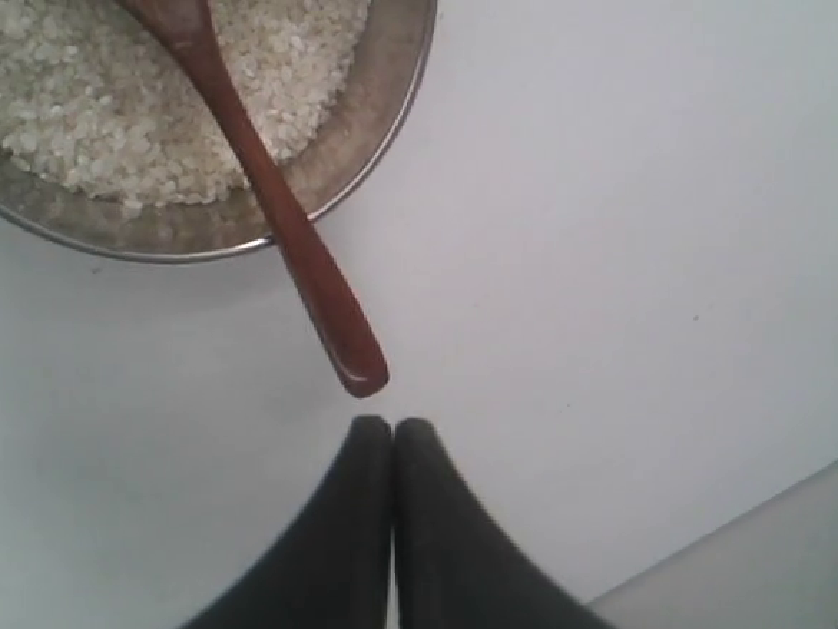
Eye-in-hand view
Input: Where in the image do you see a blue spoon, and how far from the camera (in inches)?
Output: No blue spoon visible.
